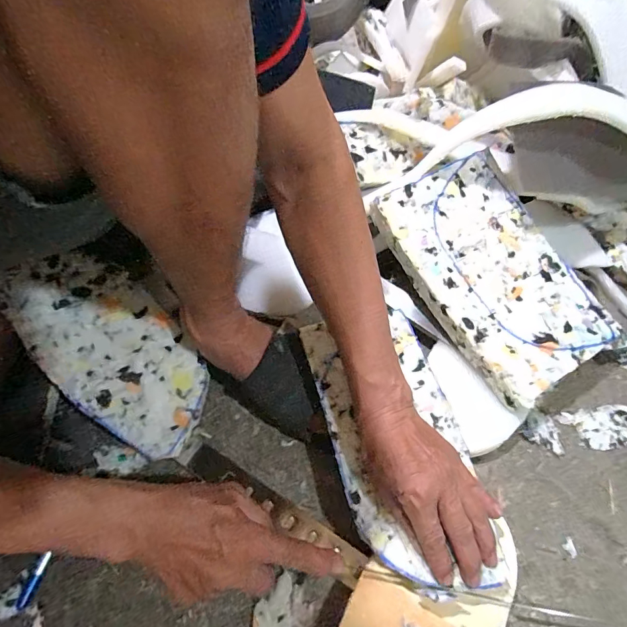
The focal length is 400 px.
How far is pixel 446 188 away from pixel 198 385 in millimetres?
364

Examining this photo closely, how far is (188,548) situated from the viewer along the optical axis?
310 millimetres

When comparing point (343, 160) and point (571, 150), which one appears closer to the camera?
point (343, 160)

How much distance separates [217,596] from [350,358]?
0.252 m

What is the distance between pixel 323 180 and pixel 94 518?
0.294 meters

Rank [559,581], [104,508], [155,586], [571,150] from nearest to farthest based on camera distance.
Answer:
[104,508]
[559,581]
[155,586]
[571,150]

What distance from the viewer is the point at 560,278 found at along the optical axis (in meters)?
0.445

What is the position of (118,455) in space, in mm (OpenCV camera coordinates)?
(-203, 153, 461)

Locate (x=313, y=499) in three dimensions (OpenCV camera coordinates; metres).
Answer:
(0.004, 0.190, 0.408)

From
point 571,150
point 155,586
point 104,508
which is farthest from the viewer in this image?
point 571,150

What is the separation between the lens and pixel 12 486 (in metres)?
0.285

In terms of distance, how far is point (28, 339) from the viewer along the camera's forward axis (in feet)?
1.489

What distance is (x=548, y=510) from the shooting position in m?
0.371

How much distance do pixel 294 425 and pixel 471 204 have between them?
1.078ft

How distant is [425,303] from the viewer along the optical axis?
465 mm

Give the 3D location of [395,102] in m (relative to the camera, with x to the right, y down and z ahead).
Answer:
(0.119, -0.292, 0.560)

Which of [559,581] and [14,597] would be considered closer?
[559,581]

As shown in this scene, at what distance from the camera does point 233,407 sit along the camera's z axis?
487 mm

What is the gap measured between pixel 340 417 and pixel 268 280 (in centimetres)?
21.0

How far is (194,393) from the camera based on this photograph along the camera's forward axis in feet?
1.491

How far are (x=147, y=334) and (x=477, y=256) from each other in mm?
384

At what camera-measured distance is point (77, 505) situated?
295mm
